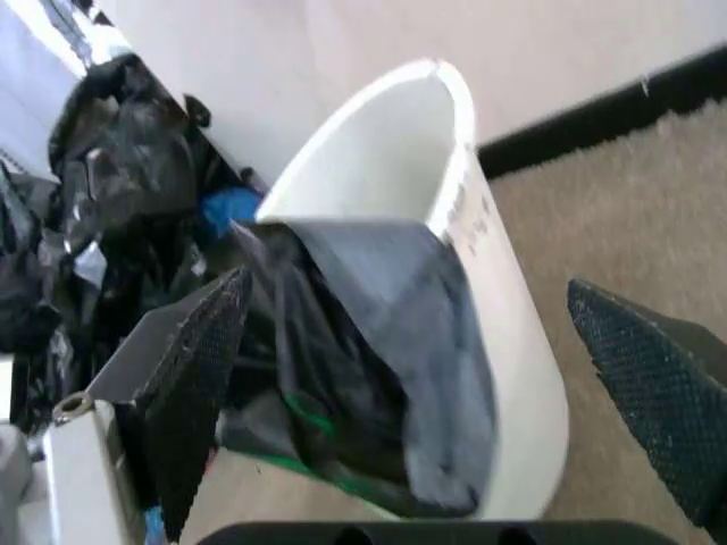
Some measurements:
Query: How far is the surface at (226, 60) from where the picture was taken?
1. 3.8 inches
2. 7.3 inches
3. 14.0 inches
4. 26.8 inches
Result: 4
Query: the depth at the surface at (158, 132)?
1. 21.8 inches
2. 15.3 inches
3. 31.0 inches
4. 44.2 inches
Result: 3
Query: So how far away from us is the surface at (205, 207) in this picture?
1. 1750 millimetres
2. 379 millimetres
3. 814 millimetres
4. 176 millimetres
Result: 3
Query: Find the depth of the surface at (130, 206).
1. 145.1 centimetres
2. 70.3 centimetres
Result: 2
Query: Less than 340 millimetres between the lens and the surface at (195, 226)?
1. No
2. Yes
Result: 1
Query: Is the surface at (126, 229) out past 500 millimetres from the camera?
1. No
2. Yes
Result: 2
